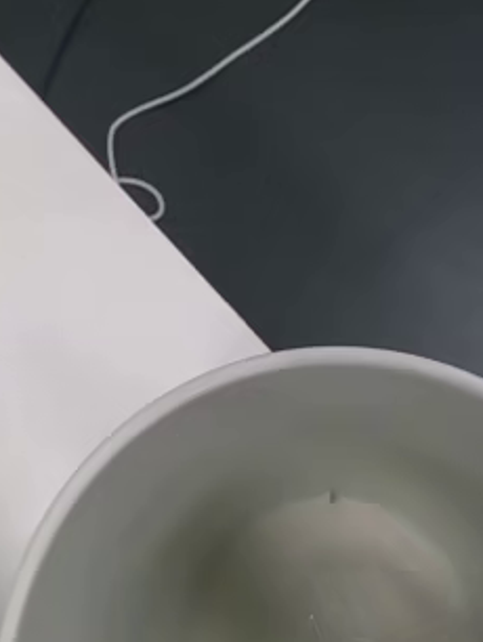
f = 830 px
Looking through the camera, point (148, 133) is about 1.4 metres away.
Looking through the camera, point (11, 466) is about 0.5 metres away.
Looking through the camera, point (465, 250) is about 1.3 metres away.
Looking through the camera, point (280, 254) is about 1.3 metres away.
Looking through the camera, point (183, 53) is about 1.4 metres away.
